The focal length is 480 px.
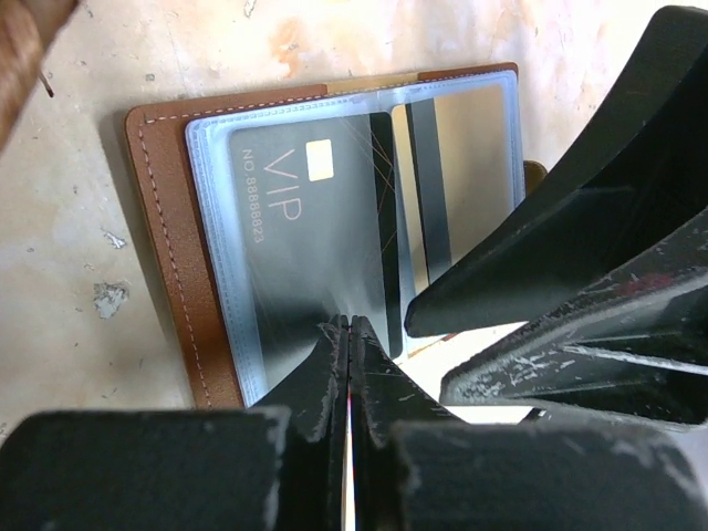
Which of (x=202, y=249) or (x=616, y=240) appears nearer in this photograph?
(x=202, y=249)

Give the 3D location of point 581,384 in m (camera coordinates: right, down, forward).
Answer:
(0.064, 0.034, 0.134)

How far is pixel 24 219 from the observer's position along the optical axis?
0.336 ft

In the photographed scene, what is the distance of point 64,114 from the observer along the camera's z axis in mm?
104

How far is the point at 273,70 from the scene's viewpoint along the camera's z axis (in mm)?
135

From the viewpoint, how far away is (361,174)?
0.485ft

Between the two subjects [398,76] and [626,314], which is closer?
[626,314]

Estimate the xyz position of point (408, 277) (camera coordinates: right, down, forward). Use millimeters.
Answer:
(19, 4, 168)

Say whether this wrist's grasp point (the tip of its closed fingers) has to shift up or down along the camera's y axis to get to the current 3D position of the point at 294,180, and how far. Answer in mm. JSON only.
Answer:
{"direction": "up", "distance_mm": 43}

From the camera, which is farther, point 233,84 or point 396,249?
point 396,249

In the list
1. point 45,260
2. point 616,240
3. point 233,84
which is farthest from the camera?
point 616,240

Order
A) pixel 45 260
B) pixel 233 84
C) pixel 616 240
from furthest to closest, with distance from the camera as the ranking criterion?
pixel 616 240, pixel 233 84, pixel 45 260

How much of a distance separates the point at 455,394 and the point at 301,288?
0.053 metres

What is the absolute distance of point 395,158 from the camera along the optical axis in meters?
0.155

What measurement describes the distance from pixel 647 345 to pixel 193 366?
0.122 m

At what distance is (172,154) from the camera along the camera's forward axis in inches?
4.51

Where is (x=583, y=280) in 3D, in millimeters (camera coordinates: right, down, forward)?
(77, 5, 161)

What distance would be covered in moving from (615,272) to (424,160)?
0.071 meters

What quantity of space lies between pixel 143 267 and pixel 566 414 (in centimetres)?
12.1

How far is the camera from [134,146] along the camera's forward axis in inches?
4.33

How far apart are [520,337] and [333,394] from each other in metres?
0.059

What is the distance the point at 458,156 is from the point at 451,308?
0.058 m

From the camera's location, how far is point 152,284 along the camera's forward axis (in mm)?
122

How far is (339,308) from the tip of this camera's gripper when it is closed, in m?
0.007

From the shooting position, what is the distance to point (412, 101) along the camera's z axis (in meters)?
0.157

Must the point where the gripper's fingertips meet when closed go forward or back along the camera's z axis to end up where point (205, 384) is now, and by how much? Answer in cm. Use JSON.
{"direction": "back", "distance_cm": 1.8}

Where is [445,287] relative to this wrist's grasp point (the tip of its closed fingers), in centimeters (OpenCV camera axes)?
(3.0, -1.3, 0.1)
